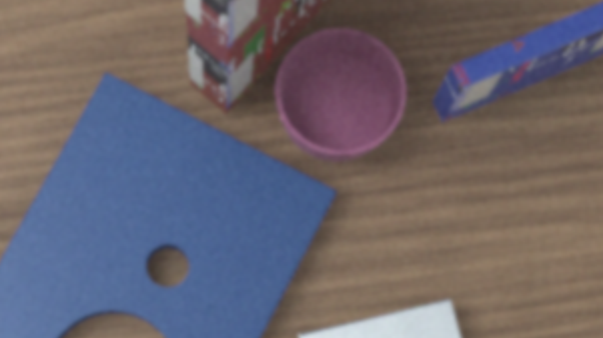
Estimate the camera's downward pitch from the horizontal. 78 deg
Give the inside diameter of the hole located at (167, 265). 1.2 centimetres
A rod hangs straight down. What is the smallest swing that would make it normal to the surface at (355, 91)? 0 deg
